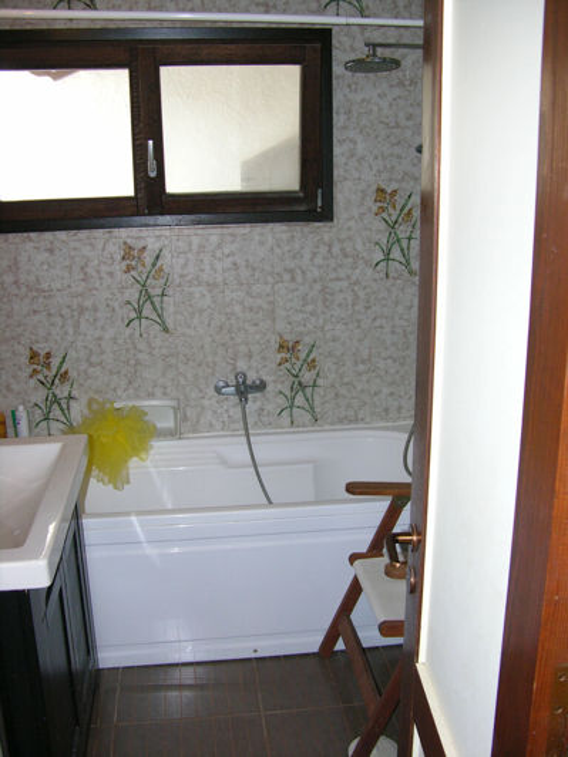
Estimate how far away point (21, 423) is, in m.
2.950
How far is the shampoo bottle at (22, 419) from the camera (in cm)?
297.1
